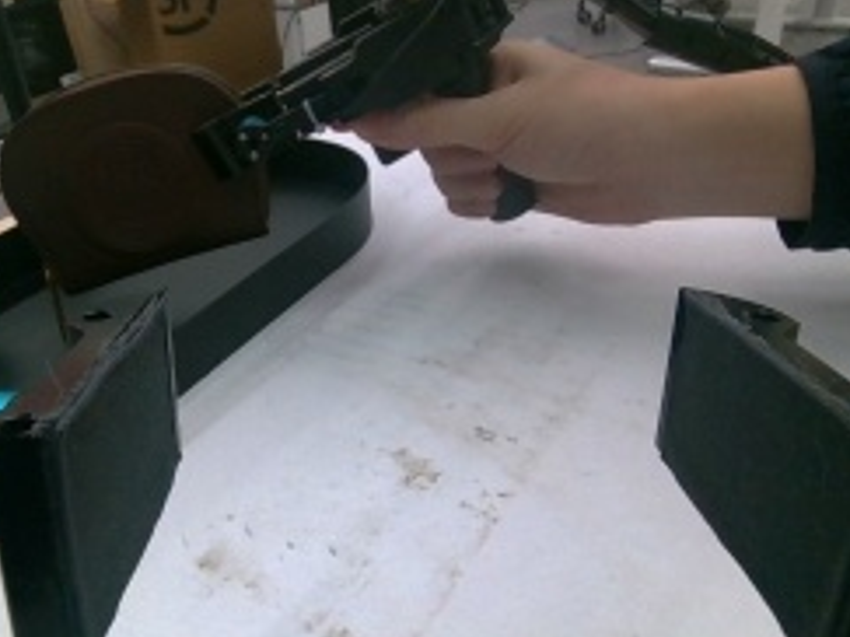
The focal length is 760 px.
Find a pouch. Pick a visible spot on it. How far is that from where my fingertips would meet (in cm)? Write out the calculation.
Where the fingertips would meet: pixel (418, 382), depth ≈ 11.4 cm
Pouch: pixel (120, 176), depth ≈ 32.2 cm
Ahead = object depth - fingertip depth = 32.2 - 11.4 = 20.8 cm
Right of the fingertips ≈ -10.9 cm
Down from the fingertips ≈ -7.4 cm
Straight-line distance = sqrt(ahead^2 + right^2 + down^2) = sqrt(20.8^2 + (-10.9)^2 + (-7.4)^2) = 24.6 cm
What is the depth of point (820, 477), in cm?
7.7
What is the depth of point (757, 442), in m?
0.088
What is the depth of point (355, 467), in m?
0.273
